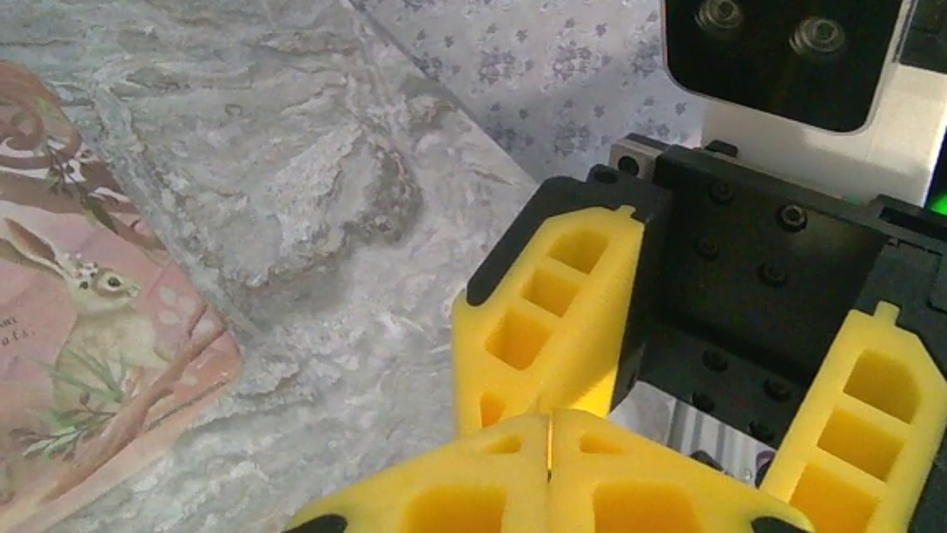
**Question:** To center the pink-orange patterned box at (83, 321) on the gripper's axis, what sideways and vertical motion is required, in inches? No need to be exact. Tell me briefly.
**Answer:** Move 7 inches to the left and 3 inches down.

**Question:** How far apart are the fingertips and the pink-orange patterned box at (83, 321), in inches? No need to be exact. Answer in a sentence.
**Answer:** From the end effector fingertips to the pink-orange patterned box at (83, 321) it is 9 inches.

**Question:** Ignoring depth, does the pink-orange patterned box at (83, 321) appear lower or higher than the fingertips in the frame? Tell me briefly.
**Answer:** In the frame, the pink-orange patterned box at (83, 321) appears higher than the fingertips.

